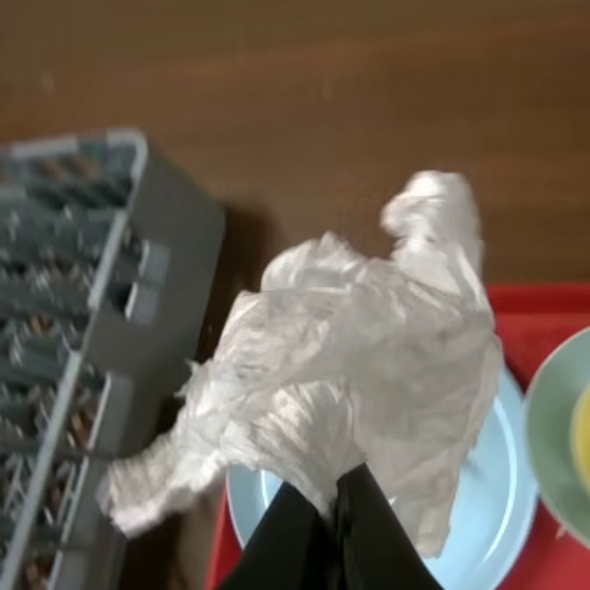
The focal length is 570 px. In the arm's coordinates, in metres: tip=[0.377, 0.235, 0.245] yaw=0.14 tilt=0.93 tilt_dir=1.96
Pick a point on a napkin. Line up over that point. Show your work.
Napkin: at (361, 354)
Where the gripper would land: (475, 533)
Error right in the picture ≈ 0.003 m
Error up in the picture ≈ 0.026 m
Picture right, in the arm's axes = (cos(yaw), sin(yaw)) = (cos(0.14), sin(0.14)) = (0.990, 0.140)
Picture up, in the arm's axes = (-sin(yaw), cos(yaw)) = (-0.140, 0.990)
Move = error right · picture right + error up · picture up = 0.003 · (0.990, 0.140) + 0.026 · (-0.140, 0.990) = (-0.001, 0.026) m
Target = tip + move = (0.377, 0.235) + (-0.001, 0.026) = (0.376, 0.261) m
Length of the move = √((-0.001)² + 0.026²) = 0.026 m
Lined up before the move (within 0.02 m)? 0.026 ≥ 0.02, so no
